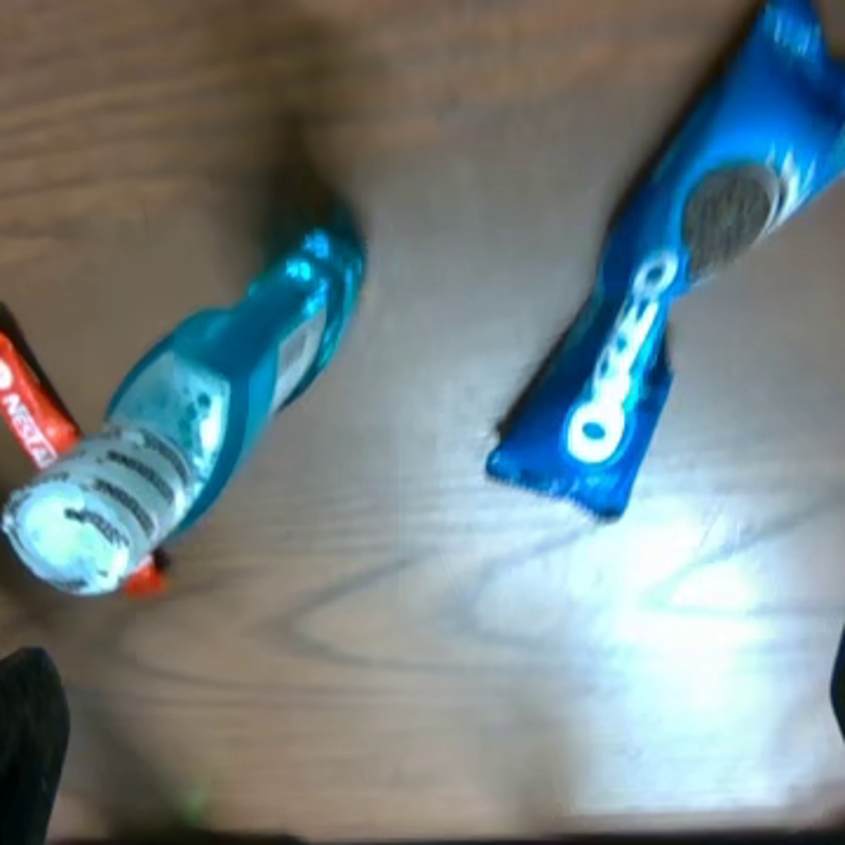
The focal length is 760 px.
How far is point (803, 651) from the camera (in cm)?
34.9
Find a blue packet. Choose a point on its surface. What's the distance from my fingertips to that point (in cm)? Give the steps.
Where the fingertips would meet: pixel (428, 698), depth ≈ 9.5 cm
Blue packet: pixel (794, 116), depth ≈ 23.7 cm
Ahead = object depth − fingertip depth = 23.7 − 9.5 = 14.2 cm
Right of the fingertips ≈ 11.5 cm
Down from the fingertips ≈ -13.0 cm
Straight-line distance = √(ahead² + right² + down²) = √(14.2² + 11.5² + (-13.0)²) = 22.4 cm
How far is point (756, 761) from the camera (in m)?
0.382
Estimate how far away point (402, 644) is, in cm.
39.3
